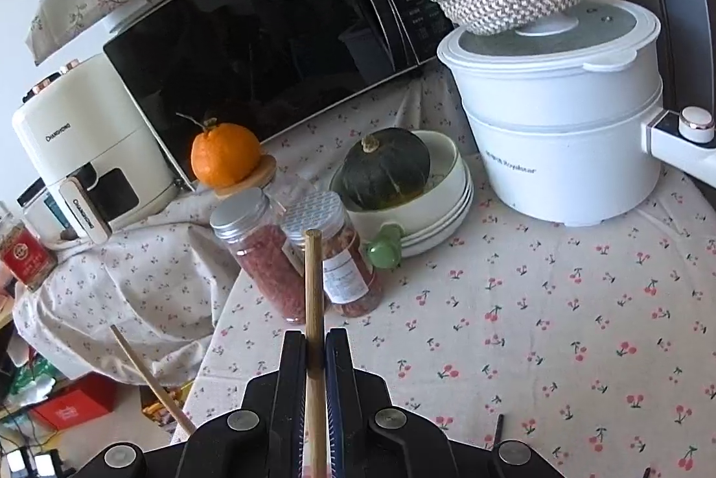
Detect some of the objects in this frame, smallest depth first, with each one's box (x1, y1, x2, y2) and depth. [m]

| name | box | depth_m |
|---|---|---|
| glass jar | [210, 188, 305, 323] | 0.342 |
| glass jar | [283, 191, 383, 317] | 0.368 |
| white bowl | [330, 130, 468, 242] | 0.371 |
| dark green pumpkin | [338, 128, 431, 211] | 0.393 |
| orange pumpkin | [191, 119, 261, 189] | 0.423 |
| white air fryer | [12, 54, 177, 243] | 0.543 |

